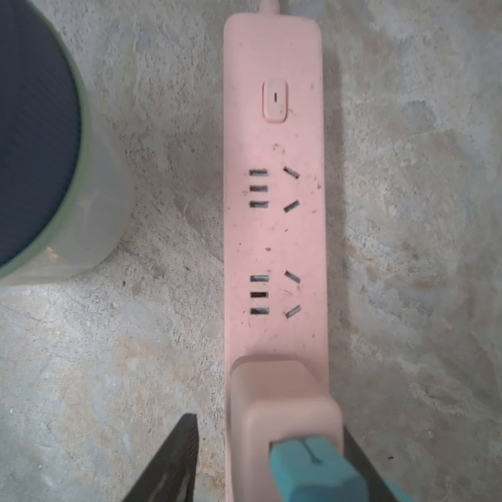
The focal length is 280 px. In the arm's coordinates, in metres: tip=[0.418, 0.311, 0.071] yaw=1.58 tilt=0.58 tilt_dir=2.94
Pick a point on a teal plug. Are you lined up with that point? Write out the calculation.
Teal plug: pixel (315, 474)
Going straight down, the gripper lands at: (258, 427)
Gap right in the picture ≈ 0.008 m
Gap up in the picture ≈ 0.005 m, ignoring height (the point only appears below the landing spot because of the viewpoint)
Picture right, in the arm's axes = (cos(yaw), sin(yaw)) = (cos(1.58), sin(1.58)) = (-0.009, 1.000)
Picture up, in the arm's axes = (-sin(yaw), cos(yaw)) = (-1.000, -0.009)
Move = gap right · picture right + gap up · picture up = 0.008 · (-0.009, 1.000) + 0.005 · (-1.000, -0.009) = (-0.005, 0.008) m
New position = tip + move = (0.418, 0.311) + (-0.005, 0.008) = (0.413, 0.319) m
Distance to move = √((-0.005)² + 0.008²) = 0.009 m
Lined up (within 0.02 m)? 0.009 < 0.02, so yes
